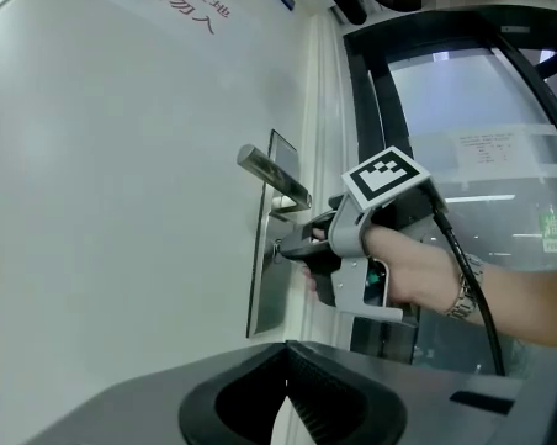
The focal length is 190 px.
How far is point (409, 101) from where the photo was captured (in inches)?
27.25

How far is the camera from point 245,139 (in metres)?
0.27

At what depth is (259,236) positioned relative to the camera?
26.2 centimetres

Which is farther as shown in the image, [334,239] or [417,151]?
[417,151]

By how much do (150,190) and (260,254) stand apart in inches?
6.13

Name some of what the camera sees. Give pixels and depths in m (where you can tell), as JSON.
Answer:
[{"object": "plate", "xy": [266, 265], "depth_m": 0.257}, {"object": "cable", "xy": [479, 296]}]

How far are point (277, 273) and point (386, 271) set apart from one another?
0.544 ft

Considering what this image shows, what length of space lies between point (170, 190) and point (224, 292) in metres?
0.13

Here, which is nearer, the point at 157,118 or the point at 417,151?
the point at 157,118

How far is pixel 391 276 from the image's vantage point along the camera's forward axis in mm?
139

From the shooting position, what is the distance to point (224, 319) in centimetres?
20.3

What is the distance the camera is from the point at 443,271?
120 millimetres

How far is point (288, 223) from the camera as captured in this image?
0.988 feet

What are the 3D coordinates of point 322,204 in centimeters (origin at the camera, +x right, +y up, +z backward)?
(8.2, 3.6, -35.0)

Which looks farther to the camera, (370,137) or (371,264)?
(370,137)

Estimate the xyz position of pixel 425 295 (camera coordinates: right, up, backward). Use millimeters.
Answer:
(123, -56, -122)

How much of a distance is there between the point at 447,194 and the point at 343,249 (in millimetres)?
654

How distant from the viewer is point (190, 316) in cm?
17.3
